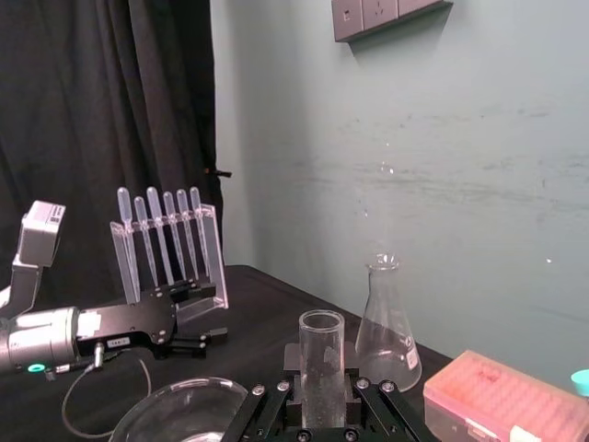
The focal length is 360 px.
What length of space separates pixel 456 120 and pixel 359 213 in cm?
33.5

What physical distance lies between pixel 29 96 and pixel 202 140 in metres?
0.470

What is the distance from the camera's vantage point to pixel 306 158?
3.441 ft

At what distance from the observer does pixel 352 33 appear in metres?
0.780

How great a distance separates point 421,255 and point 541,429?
1.733 ft

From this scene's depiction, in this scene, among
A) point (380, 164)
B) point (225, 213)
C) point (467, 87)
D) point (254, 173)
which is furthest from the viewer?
point (225, 213)

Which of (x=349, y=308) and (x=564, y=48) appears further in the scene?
(x=349, y=308)

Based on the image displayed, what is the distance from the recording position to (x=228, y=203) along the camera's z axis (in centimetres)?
152.6

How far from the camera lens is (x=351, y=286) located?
3.353 ft

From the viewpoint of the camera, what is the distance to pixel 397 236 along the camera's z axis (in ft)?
2.782

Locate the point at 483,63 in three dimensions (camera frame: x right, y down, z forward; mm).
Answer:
(317, -280, 613)

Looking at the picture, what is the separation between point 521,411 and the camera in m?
0.313

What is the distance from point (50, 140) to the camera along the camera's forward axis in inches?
40.47

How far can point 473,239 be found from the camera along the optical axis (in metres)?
0.698

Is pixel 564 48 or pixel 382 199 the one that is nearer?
pixel 564 48

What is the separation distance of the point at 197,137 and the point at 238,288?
0.469m

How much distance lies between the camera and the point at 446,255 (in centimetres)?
75.2

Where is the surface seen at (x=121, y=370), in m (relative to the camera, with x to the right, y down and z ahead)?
(-0.247, 0.202, 0.504)

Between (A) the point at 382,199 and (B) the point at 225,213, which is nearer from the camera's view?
(A) the point at 382,199

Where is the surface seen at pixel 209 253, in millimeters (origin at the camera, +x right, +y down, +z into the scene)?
(-161, 49, 659)

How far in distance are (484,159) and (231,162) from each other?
3.244 feet

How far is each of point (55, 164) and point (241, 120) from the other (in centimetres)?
59.6

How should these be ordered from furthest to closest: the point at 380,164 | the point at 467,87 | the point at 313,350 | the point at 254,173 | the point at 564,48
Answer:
the point at 254,173
the point at 380,164
the point at 467,87
the point at 564,48
the point at 313,350
